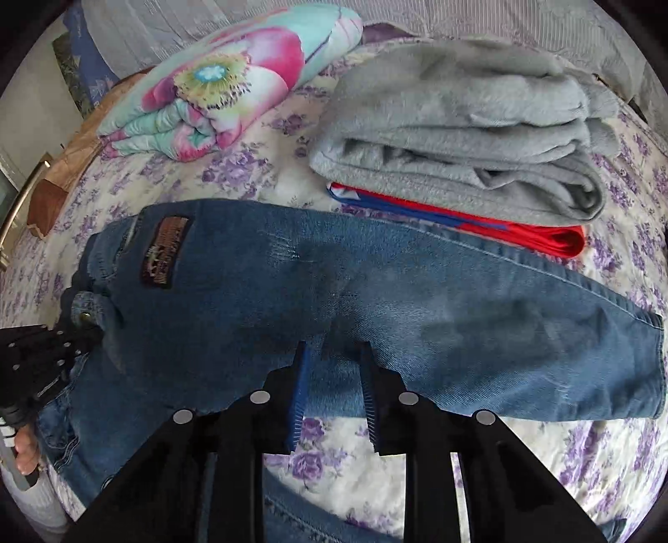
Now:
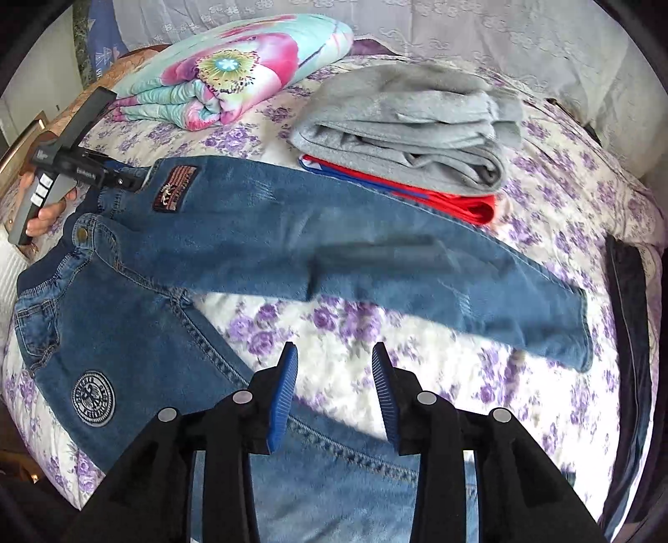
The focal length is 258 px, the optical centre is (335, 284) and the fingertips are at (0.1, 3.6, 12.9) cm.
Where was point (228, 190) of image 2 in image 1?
[234, 249]
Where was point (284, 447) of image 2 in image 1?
out of view
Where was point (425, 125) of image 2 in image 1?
[507, 129]
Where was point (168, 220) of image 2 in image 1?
[158, 298]
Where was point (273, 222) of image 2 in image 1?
[300, 293]
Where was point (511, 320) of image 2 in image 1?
[602, 390]
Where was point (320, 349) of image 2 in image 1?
[383, 473]
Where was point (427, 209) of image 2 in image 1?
[513, 257]
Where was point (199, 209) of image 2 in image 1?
[198, 280]
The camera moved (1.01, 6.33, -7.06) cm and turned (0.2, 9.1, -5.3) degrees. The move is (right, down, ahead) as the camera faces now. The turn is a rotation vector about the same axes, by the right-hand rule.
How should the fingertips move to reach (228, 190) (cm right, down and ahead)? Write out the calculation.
In image 1: (234, 249)
Lens distortion: too large to triangulate
Estimated depth ≈ 21.2 cm
Right of the camera ≈ -9.9 cm
Down from the camera ≈ -8.7 cm
Offset = (right, down, depth) − fingertips = (-9.9, -8.7, 21.2) − (0.1, 3.6, 12.9) = (-10.0, -12.3, 8.3) cm
Between the fingers? no
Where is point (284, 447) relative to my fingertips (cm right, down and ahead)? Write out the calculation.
In image 1: out of view, so can't triangulate
Estimated depth ≈ 14.8 cm
Right of the camera ≈ -3.5 cm
Down from the camera ≈ 11.0 cm
Offset = (right, down, depth) − fingertips = (-3.5, 11.0, 14.8) − (0.1, 3.6, 12.9) = (-3.6, 7.4, 1.9) cm
Between the fingers? no
